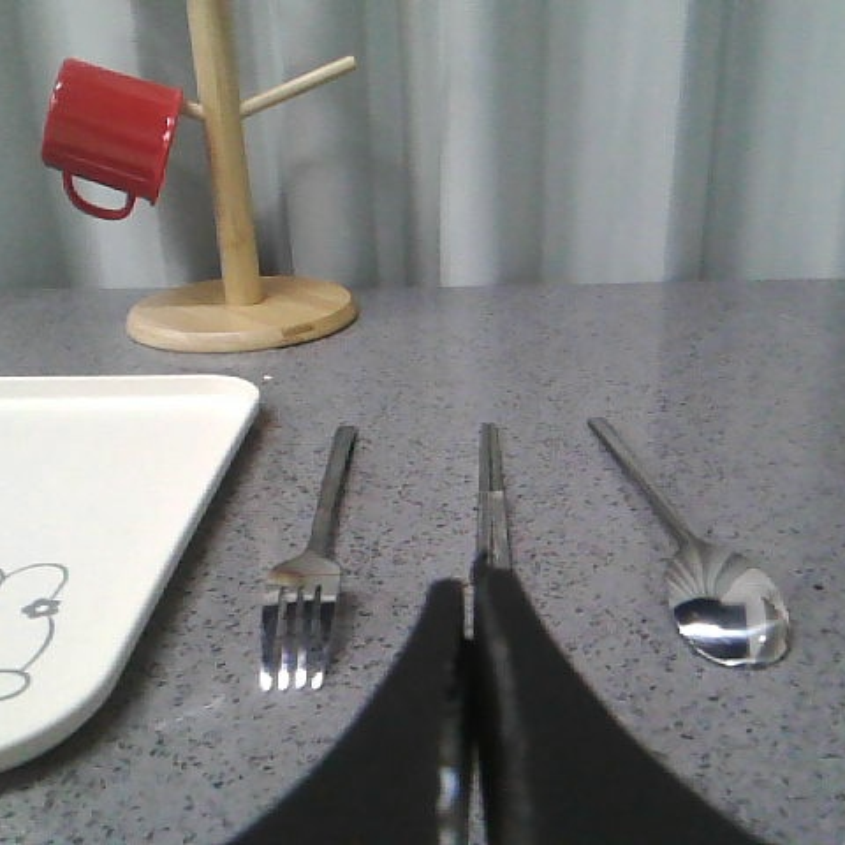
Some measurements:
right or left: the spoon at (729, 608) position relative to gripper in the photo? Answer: Right.
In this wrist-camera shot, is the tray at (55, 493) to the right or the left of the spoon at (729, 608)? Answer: Left.
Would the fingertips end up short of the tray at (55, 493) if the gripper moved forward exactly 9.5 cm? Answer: Yes.
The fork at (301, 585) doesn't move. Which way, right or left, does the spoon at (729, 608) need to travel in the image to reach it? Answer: Left.
